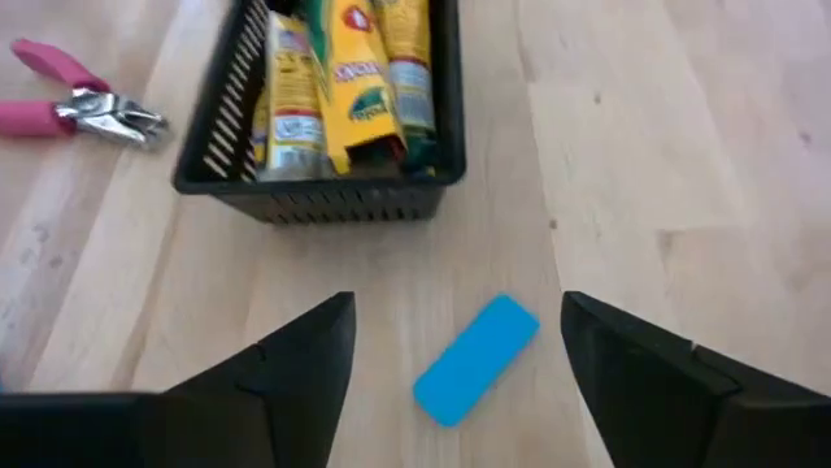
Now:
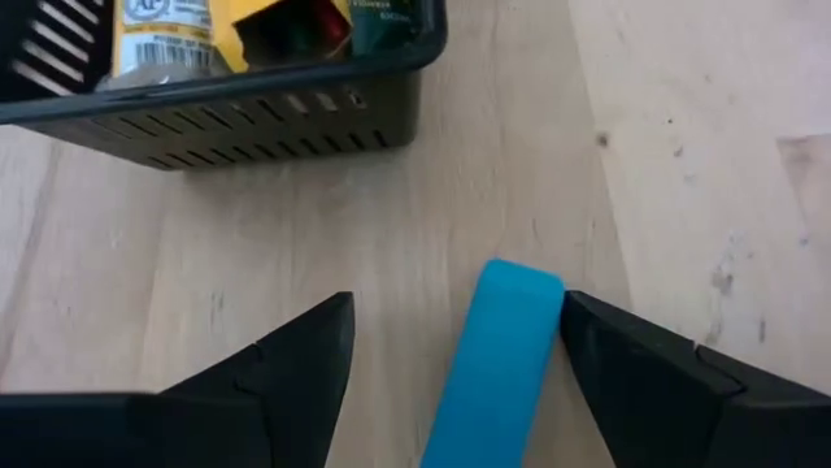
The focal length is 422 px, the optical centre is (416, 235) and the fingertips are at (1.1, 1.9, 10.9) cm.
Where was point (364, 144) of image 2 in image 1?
[404, 216]
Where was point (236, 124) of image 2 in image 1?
[335, 201]
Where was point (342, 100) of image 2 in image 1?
[402, 194]
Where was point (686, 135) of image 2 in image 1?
[604, 225]
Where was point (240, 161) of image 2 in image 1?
[318, 222]
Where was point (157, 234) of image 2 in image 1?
[254, 266]
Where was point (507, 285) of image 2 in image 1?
[500, 310]
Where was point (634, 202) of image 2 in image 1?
[570, 263]
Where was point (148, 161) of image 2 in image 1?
[262, 218]
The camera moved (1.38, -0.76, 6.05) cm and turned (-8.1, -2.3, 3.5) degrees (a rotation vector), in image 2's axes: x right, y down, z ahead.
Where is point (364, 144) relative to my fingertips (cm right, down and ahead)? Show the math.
Match in image 1: (404, 216)
Lens distortion: small
Corrected for the turn = (404, 216) rotated by (8.1, 2.3, -3.5) degrees = (418, 156)
Shift in x = 418 - 364 = 54 px
Pixels from centre = 418 - 416 = 2 px
Depth = (focal length * move right - pixels from centre * move ahead) / shift = (422 * 1.38 - 2 * 6.05) / 54 = (582.36 - 12.1) / 54 = 570.26 / 54 = 10.6 cm
Right of the camera = (x - centre x) * depth / focal length = (364 - 416) * 10.6 / 422 = -1.3 cm
Down from the camera = (y - centre y) * depth / focal length = (144 - 235) * 10.6 / 422 = -2.3 cm
From the fingertips = (right, down, depth) - fingertips = (-1.3, -2.3, 10.6) - (1.1, 1.9, 10.9) = (-2.4, -4.2, -0.3) cm
Would closing now pinch that exact spot? no
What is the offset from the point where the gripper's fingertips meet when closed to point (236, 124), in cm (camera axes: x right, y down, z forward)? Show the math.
Match in image 1: (335, 201)
Lens distortion: small
Corrected for the turn = (335, 201) rotated by (8.1, 2.3, -3.5) degrees = (347, 145)
Shift in x = 347 - 236 = 111 px
Pixels from centre = 347 - 416 = -69 px
Depth = (focal length * move right - pixels from centre * move ahead) / shift = (422 * 1.38 - (-69) * 6.05) / 111 = (582.36 - (-417.45)) / 111 = 999.81 / 111 = 9.0 cm
Right of the camera = (x - centre x) * depth / focal length = (236 - 416) * 9.0 / 422 = -3.8 cm
Down from the camera = (y - centre y) * depth / focal length = (124 - 235) * 9.0 / 422 = -2.4 cm
From the fingertips = (right, down, depth) - fingertips = (-3.8, -2.4, 9.0) - (1.1, 1.9, 10.9) = (-4.9, -4.3, -1.9) cm
Would closing now pinch that exact spot? no
